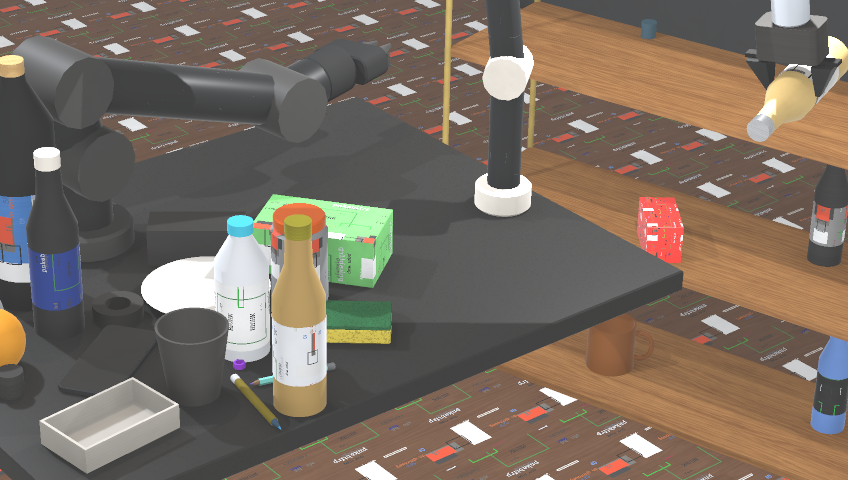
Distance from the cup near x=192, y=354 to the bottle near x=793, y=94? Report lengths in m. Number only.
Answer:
0.84
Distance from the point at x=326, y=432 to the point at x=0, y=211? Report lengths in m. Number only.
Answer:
0.48
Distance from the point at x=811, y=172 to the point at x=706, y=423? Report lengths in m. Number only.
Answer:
1.16
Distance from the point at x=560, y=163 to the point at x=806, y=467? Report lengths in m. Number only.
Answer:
0.77
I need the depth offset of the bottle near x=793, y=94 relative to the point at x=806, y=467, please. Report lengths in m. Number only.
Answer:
-0.99
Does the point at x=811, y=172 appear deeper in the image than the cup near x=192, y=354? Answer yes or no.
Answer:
yes
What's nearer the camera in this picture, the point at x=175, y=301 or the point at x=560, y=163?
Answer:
point at x=175, y=301
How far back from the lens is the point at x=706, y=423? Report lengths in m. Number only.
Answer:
3.61
